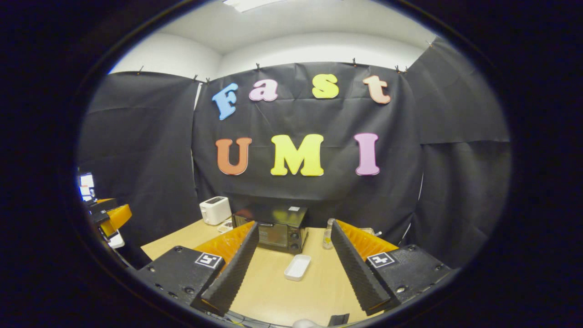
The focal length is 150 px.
Where along the depth axis is point <240, 265>, counting from the camera, in cm? Answer: 7.8
So how far away from us is point <380, 109> in this picture, in cm? Answer: 82.1
distance from point <250, 107> to point <380, 109>, in cm? Answer: 95.3
please estimate depth for point <301, 168>
Give it in cm. Answer: 95.9
